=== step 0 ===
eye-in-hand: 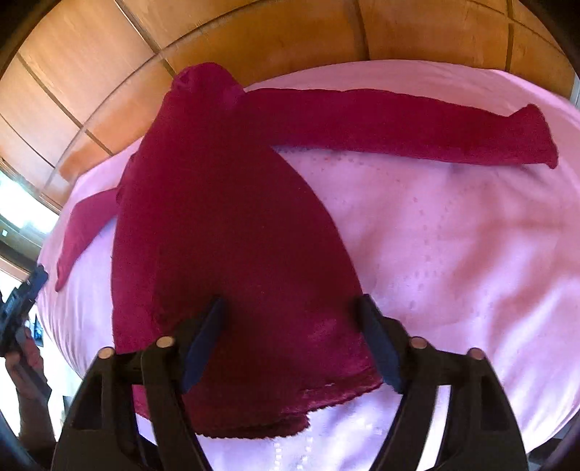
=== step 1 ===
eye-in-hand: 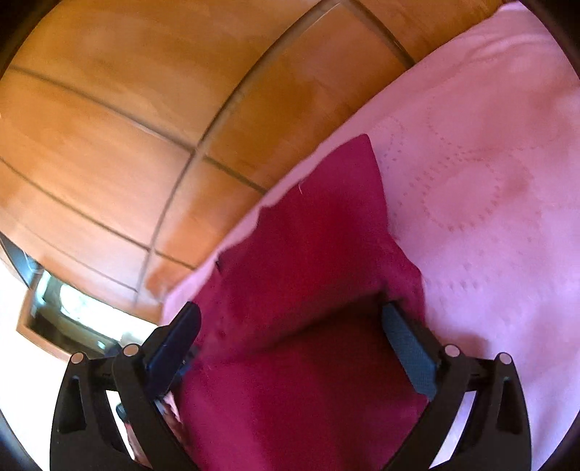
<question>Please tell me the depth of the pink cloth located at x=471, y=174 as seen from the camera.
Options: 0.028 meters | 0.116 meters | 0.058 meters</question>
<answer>0.116 meters</answer>
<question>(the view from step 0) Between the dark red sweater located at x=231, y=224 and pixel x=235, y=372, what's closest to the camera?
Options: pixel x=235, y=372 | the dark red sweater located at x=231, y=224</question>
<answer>pixel x=235, y=372</answer>
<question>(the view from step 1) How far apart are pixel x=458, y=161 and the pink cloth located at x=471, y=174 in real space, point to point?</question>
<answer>0.018 meters.</answer>
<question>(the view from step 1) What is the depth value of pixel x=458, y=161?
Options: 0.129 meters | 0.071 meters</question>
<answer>0.129 meters</answer>
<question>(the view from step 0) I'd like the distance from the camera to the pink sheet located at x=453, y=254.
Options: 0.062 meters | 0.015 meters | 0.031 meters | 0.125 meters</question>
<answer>0.125 meters</answer>
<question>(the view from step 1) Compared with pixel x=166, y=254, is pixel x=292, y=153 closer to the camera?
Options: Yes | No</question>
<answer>Yes</answer>
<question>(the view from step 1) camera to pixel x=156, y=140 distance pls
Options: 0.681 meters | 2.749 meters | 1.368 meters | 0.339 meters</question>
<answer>0.339 meters</answer>
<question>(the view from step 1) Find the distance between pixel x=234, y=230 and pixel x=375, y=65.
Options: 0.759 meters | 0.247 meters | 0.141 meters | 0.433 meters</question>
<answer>0.433 meters</answer>
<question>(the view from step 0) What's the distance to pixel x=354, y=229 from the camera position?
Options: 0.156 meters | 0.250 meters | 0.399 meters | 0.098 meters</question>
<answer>0.156 meters</answer>
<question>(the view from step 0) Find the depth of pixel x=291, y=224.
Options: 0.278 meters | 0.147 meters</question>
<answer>0.147 meters</answer>
